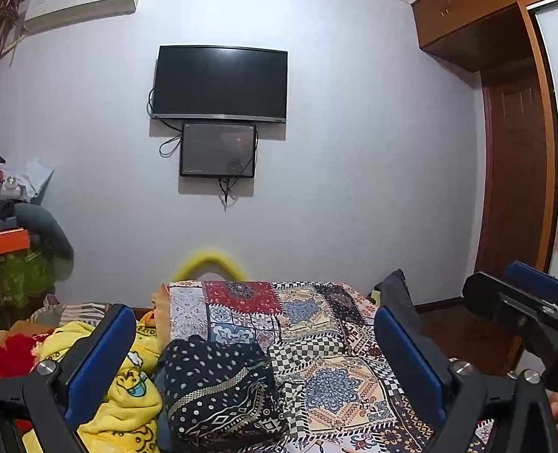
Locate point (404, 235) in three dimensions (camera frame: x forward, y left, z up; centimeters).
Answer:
(185.7, -87.7, -6.4)

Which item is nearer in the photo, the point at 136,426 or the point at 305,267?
the point at 136,426

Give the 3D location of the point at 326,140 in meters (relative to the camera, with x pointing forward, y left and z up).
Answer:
(1.610, -0.285, 0.500)

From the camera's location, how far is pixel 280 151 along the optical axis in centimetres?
155.9

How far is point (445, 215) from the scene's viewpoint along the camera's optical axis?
6.331 ft

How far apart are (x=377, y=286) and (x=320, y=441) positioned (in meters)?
1.552

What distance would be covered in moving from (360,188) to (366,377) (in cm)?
134.5

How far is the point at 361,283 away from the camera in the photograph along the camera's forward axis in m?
1.832

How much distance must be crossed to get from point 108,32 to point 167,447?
6.354 ft

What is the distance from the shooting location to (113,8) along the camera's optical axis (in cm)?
112.2

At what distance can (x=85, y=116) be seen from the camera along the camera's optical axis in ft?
4.145

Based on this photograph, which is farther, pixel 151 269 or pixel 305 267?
pixel 305 267

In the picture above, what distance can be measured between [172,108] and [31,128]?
0.950m

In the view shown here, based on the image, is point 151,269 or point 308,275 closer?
point 151,269

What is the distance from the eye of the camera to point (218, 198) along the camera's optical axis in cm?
152.7

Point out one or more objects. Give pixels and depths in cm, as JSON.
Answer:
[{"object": "crumpled yellow blanket", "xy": [119, 410], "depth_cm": 35.8}, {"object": "dark dotted garment", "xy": [219, 391], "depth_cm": 42.2}, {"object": "bed", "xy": [343, 386], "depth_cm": 50.4}]

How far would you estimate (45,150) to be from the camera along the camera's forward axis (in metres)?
1.226

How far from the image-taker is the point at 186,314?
2.242 feet
